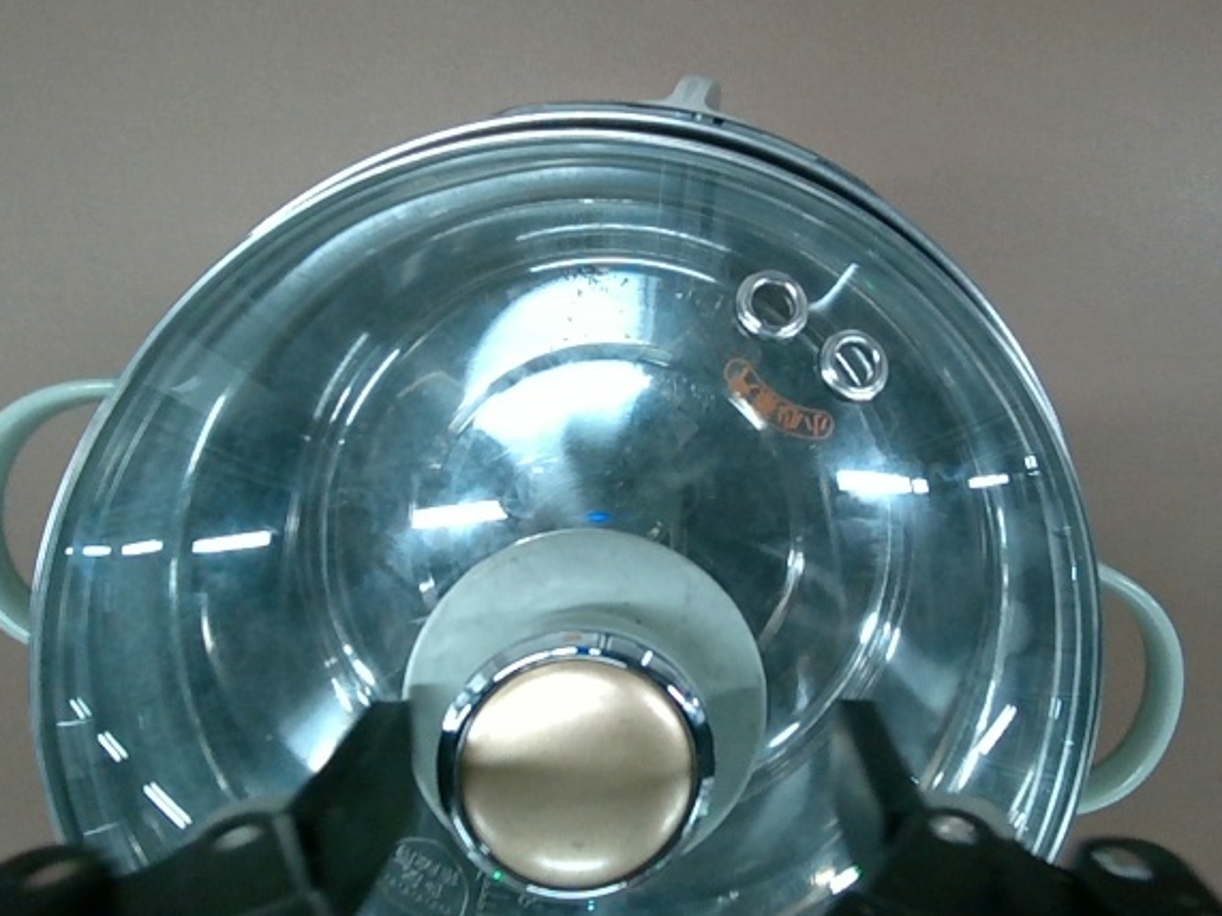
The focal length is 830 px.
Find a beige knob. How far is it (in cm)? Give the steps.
Pixel: (581, 775)
Opposite edges: (478, 837), (678, 704)
Size in the image = sqrt((678 - 478)^2 + (837 - 704)^2) = 240 px
Real size: about 3.8 cm
Depth = focal length * real size / size in the image = 830 * 3.8 / 240 = 13.1 cm
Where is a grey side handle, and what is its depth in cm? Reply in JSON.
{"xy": [1163, 677], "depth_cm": 22.1}
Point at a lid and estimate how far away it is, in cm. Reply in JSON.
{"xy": [628, 429], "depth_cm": 19.2}
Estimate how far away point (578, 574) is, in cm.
15.4
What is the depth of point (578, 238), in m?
0.185
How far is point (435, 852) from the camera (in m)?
0.200
